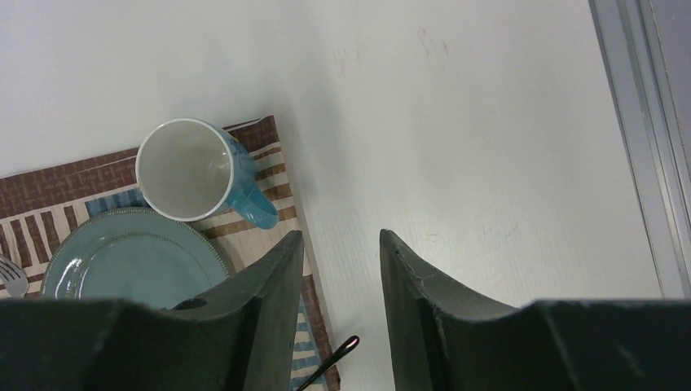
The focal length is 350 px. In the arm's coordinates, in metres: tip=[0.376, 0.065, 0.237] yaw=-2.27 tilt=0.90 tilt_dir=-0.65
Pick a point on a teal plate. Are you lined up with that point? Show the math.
Teal plate: pixel (135, 256)
Where the gripper would land if lowered vertically: (356, 214)
Error right in the picture ~ -0.240 m
Error up in the picture ~ -0.045 m
Picture right, in the arm's axes = (cos(yaw), sin(yaw)) = (cos(-2.27), sin(-2.27)) = (-0.644, -0.765)
Picture up, in the arm's axes = (-sin(yaw), cos(yaw)) = (0.765, -0.644)
Move = error right * picture right + error up * picture up = -0.240 * (-0.644, -0.765) + (-0.045) * (0.765, -0.644) = (0.120, 0.213) m
Target = tip + move = (0.376, 0.065) + (0.120, 0.213) = (0.496, 0.278) m
Length of the move = sqrt(0.120**2 + 0.213**2) = 0.244 m
Lined up (within 0.02 m)? 0.244 >= 0.02, so no
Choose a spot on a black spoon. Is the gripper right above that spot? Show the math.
Black spoon: pixel (351, 342)
Where the gripper would land if lowered vertically: (356, 214)
Error right in the picture ~ -0.005 m
Error up in the picture ~ -0.135 m
Picture right, in the arm's axes = (cos(yaw), sin(yaw)) = (cos(-2.27), sin(-2.27)) = (-0.644, -0.765)
Picture up, in the arm's axes = (-sin(yaw), cos(yaw)) = (0.765, -0.644)
Move = error right * picture right + error up * picture up = -0.005 * (-0.644, -0.765) + (-0.135) * (0.765, -0.644) = (-0.100, 0.091) m
Target = tip + move = (0.376, 0.065) + (-0.100, 0.091) = (0.276, 0.156) m
Length of the move = sqrt((-0.100)**2 + 0.091**2) = 0.135 m
Lined up (within 0.02 m)? 0.135 >= 0.02, so no
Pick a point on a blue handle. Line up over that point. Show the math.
Blue handle: pixel (253, 205)
Where the gripper would land if lowered vertically: (356, 214)
Error right in the picture ~ -0.084 m
Error up in the picture ~ 0.011 m
Picture right, in the arm's axes = (cos(yaw), sin(yaw)) = (cos(-2.27), sin(-2.27)) = (-0.644, -0.765)
Picture up, in the arm's axes = (-sin(yaw), cos(yaw)) = (0.765, -0.644)
Move = error right * picture right + error up * picture up = -0.084 * (-0.644, -0.765) + 0.011 * (0.765, -0.644) = (0.063, 0.057) m
Target = tip + move = (0.376, 0.065) + (0.063, 0.057) = (0.439, 0.122) m
Length of the move = sqrt(0.063**2 + 0.057**2) = 0.085 m
Already lined up (within 0.02 m)? 0.085 >= 0.02, so no
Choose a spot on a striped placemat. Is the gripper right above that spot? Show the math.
Striped placemat: pixel (54, 197)
Where the gripper would land if lowered vertically: (356, 214)
Error right in the picture ~ -0.340 m
Error up in the picture ~ 0.019 m
Picture right, in the arm's axes = (cos(yaw), sin(yaw)) = (cos(-2.27), sin(-2.27)) = (-0.644, -0.765)
Picture up, in the arm's axes = (-sin(yaw), cos(yaw)) = (0.765, -0.644)
Move = error right * picture right + error up * picture up = -0.340 * (-0.644, -0.765) + 0.019 * (0.765, -0.644) = (0.233, 0.248) m
Target = tip + move = (0.376, 0.065) + (0.233, 0.248) = (0.609, 0.313) m
Length of the move = sqrt(0.233**2 + 0.248**2) = 0.340 m
Lined up (within 0.02 m)? 0.340 >= 0.02, so no
